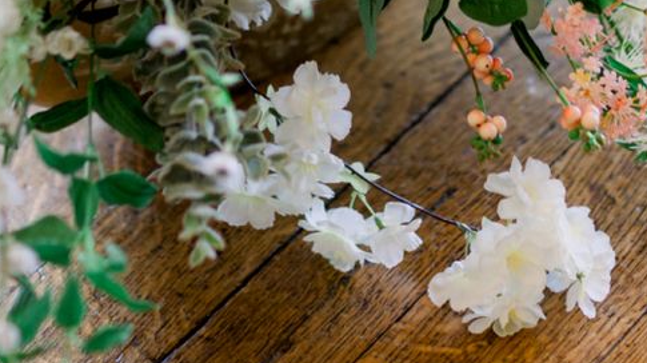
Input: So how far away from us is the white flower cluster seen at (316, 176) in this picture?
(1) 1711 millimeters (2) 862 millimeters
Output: 2
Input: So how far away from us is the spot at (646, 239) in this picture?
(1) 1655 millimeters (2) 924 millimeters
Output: 2
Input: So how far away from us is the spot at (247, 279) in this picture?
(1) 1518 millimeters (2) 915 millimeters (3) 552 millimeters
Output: 2
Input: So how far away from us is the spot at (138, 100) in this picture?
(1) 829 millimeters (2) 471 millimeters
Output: 1
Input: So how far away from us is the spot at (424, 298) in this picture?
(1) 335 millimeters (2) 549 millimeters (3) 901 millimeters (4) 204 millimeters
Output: 3
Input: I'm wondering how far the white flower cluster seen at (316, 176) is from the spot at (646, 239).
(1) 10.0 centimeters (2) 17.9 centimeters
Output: 2
